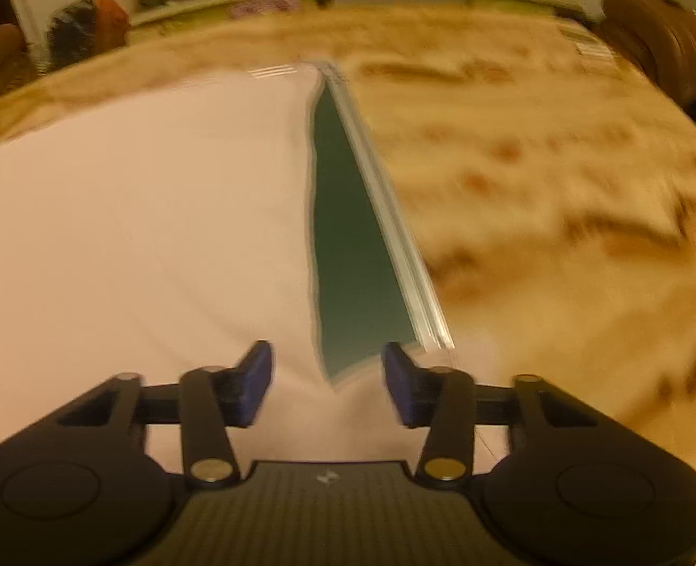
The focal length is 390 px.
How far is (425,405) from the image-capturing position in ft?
0.317

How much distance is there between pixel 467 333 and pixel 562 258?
0.111m

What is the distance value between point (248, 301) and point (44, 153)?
1.134 ft

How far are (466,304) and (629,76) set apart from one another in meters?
0.606

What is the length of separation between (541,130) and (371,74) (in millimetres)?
209

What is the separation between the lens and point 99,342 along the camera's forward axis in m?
0.222

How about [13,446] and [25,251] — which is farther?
[25,251]

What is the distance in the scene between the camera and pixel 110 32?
1.425 meters

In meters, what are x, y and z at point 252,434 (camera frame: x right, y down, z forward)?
(-0.048, 0.078, 0.191)

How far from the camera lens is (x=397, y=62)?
0.449m

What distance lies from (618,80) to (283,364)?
2.174 ft

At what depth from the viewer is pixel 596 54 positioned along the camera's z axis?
52.4cm

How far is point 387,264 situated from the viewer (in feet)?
0.848

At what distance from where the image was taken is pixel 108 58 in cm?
52.7

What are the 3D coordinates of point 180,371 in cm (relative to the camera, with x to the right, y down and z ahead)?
(-9.7, 5.2, 21.3)

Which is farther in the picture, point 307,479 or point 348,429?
point 348,429

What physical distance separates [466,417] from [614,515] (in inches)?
1.51

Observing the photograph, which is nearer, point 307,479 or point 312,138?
point 307,479

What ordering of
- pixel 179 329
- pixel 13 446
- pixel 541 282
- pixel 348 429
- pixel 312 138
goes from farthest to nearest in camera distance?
pixel 312 138
pixel 541 282
pixel 179 329
pixel 348 429
pixel 13 446

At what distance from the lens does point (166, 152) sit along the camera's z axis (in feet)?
1.060

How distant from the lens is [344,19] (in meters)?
0.545

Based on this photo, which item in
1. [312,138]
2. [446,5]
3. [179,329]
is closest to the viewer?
[179,329]

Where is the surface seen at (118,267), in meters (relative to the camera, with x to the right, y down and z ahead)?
(-0.166, -0.010, 0.254)
